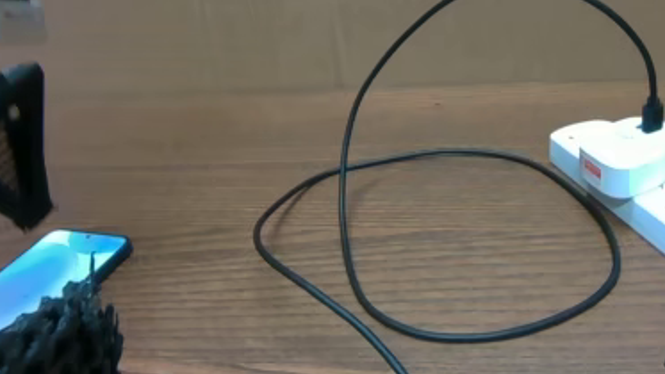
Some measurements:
In the direction the gripper is pointing, how far off is the phone seen at [52, 264] (inches)? Roughly is fine.
10 inches

Quick one: lateral offset from the jaws to the phone seen at [52, 264] (inches)? Roughly is fine.
left 10 inches

